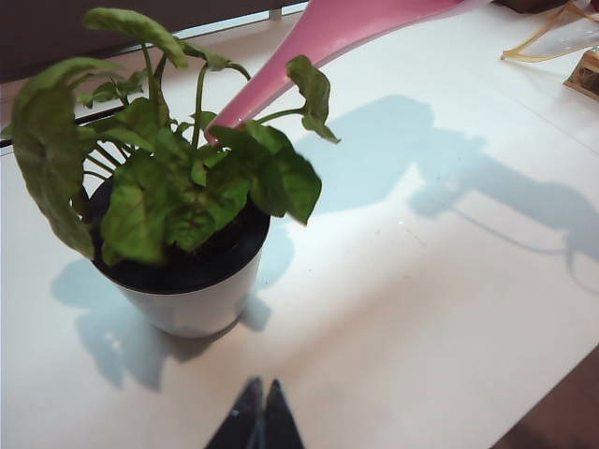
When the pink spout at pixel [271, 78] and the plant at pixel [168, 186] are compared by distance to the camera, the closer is the plant.
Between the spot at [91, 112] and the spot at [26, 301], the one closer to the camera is the spot at [26, 301].
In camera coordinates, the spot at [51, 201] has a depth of 0.171 meters.
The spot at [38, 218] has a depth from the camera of 0.460 meters.
